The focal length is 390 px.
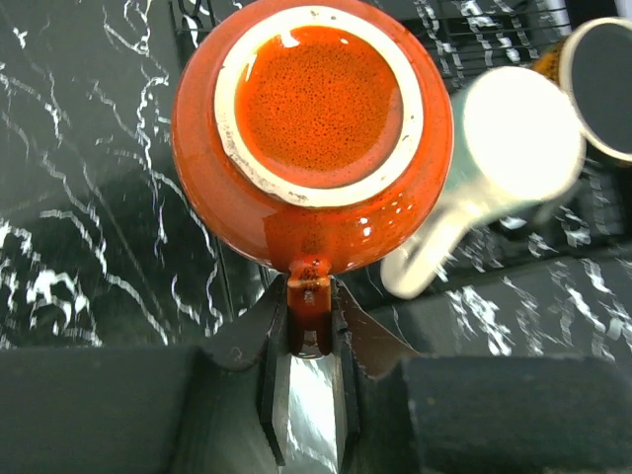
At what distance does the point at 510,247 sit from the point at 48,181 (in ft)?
1.367

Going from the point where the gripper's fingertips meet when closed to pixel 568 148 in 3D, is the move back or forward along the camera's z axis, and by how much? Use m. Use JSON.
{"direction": "forward", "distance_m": 0.054}

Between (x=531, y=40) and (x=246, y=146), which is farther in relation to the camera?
(x=531, y=40)

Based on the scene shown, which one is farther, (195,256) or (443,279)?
(443,279)

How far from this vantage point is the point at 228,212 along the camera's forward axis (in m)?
0.107

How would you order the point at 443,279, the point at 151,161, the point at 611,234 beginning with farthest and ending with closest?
1. the point at 611,234
2. the point at 443,279
3. the point at 151,161

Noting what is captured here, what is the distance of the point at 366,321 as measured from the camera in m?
0.100

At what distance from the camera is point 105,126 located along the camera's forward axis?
31.1 cm

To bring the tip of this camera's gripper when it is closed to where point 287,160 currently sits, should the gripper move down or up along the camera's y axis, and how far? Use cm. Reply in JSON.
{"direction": "up", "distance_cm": 4.0}

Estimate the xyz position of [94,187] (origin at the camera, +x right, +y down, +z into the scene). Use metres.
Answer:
(-0.178, -0.043, 0.304)

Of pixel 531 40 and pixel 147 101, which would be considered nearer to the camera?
pixel 147 101

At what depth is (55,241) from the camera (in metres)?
0.294

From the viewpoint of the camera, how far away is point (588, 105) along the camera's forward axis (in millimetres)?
248

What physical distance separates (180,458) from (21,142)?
1.144 feet

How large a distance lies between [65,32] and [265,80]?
0.313 m

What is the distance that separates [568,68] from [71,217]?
371mm

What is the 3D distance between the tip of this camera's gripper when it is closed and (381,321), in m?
0.213

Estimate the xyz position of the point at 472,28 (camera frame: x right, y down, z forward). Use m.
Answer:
(0.165, -0.226, 0.404)

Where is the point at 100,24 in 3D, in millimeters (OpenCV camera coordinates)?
(-182, -181, 319)

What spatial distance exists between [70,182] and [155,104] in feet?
0.304

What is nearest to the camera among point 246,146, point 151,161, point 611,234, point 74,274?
point 246,146

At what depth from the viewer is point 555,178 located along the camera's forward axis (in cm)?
20.0

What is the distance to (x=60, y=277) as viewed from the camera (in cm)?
29.2

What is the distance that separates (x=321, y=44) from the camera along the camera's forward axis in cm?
10.1

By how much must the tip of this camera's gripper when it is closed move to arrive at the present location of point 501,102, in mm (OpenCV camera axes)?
(99, -92, 52)

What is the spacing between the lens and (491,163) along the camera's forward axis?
0.196 metres

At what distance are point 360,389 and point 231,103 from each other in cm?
7.4
